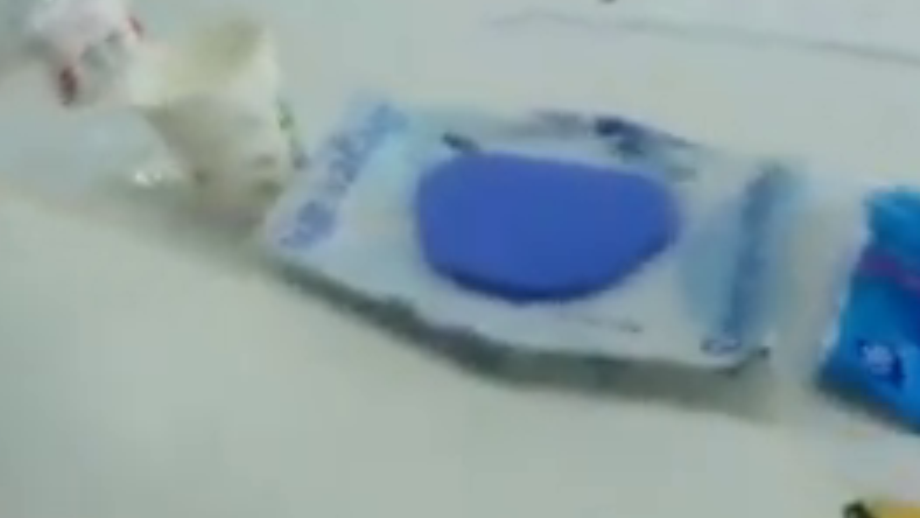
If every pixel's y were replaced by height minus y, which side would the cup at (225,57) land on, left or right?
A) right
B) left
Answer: B
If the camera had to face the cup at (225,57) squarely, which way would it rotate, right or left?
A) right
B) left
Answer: B
